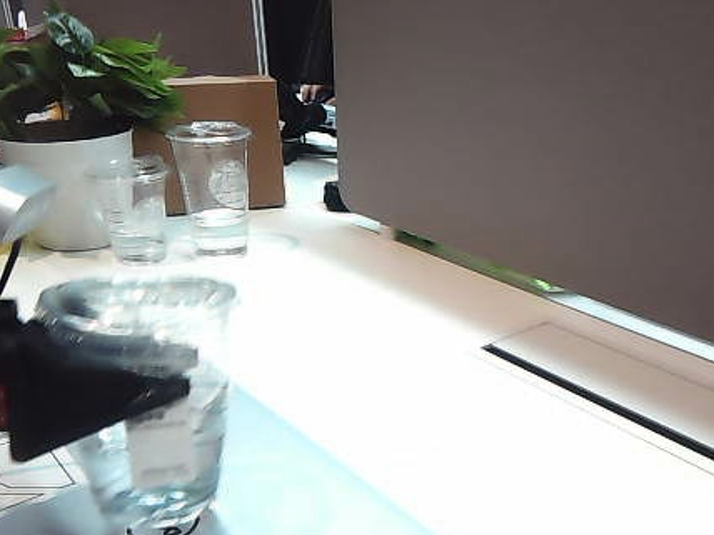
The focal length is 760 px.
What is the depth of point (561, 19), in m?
0.67
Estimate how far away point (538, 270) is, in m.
0.79
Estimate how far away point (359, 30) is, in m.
0.90
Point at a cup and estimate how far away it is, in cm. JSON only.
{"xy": [207, 147], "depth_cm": 86.5}
